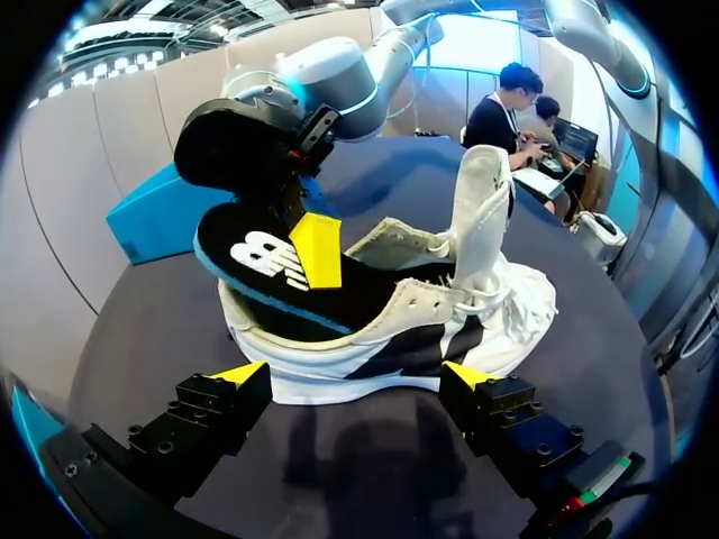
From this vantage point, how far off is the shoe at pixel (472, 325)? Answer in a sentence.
The depth is 5.6 in.
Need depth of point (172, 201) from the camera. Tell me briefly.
Roughly 11.3 in.
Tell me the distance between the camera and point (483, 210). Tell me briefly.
3.4 in or so.
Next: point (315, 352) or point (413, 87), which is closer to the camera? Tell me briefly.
Should be point (315, 352).
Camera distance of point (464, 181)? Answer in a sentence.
It's roughly 5.1 in from the lens.
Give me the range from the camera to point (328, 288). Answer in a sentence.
It's about 5.0 in away.
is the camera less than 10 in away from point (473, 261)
Yes
